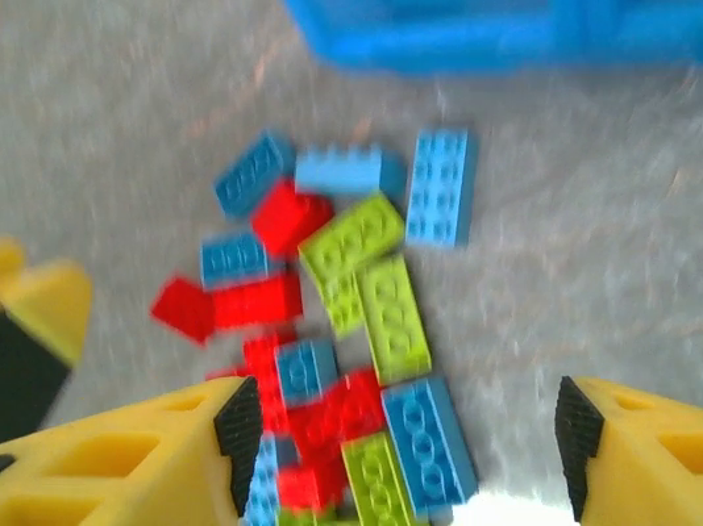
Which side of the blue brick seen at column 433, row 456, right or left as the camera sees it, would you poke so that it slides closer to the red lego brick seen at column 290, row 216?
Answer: right
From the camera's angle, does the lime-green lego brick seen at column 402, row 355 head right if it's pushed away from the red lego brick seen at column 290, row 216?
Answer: yes
